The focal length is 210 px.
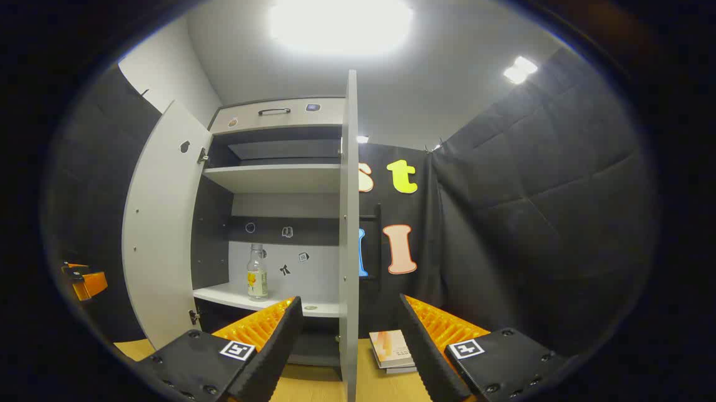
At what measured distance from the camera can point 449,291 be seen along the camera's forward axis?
94.0cm

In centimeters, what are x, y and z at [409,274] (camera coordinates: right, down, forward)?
(29.5, 46.0, 102.0)

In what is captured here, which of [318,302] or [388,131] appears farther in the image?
[388,131]

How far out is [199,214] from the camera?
0.535 m

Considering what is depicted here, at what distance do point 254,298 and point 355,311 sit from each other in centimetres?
45.2

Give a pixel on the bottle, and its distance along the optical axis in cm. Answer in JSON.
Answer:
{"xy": [256, 272], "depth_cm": 50.9}

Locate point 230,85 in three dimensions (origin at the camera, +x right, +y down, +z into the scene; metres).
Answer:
(-1.487, -1.619, 1.638)

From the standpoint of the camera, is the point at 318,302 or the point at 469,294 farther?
the point at 469,294

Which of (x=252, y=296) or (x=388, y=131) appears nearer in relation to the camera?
(x=252, y=296)

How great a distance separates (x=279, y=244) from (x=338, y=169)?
442 millimetres

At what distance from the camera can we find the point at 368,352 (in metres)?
0.619

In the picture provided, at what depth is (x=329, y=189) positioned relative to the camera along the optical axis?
0.798 metres

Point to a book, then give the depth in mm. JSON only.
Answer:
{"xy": [392, 351], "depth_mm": 500}

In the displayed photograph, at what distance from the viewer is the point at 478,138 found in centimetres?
94.5

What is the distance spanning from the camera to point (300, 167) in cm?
58.4

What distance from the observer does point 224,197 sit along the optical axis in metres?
0.715

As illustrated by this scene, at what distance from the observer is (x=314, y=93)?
6.565ft

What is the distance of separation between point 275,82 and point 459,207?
90.67 inches

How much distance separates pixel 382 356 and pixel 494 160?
1094mm
